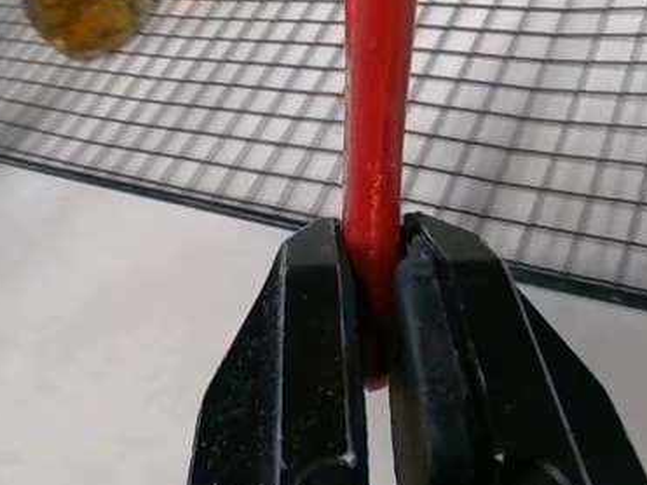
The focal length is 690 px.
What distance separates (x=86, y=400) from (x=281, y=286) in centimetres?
15.2

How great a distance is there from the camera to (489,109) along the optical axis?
0.717 ft

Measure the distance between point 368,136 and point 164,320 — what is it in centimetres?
14.9

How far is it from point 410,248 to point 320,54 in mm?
185

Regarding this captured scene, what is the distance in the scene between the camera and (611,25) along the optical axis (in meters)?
0.221

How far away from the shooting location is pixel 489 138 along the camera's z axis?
8.34 inches

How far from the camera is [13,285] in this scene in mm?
243

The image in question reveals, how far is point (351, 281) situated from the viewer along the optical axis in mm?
87

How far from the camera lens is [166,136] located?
0.851ft

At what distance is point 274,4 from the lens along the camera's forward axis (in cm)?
28.6

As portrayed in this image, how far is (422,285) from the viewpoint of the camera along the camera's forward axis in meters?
0.080

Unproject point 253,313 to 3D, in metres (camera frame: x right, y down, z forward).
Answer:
(-0.008, 0.008, 0.076)

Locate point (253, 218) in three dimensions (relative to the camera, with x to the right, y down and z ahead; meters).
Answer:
(-0.023, -0.008, 0.225)

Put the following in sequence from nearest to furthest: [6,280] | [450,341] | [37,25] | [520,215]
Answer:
[450,341] → [520,215] → [6,280] → [37,25]

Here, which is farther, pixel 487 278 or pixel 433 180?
pixel 433 180

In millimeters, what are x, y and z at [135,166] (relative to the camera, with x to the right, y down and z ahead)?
(-71, -29, 256)

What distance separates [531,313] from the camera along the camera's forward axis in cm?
7.4

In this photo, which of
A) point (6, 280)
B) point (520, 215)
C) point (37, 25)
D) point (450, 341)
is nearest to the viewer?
point (450, 341)

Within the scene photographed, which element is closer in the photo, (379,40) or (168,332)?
(379,40)

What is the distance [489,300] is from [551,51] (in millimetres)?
175

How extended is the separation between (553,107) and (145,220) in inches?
5.51

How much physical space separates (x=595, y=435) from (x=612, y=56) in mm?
182

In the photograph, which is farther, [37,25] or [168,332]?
[37,25]
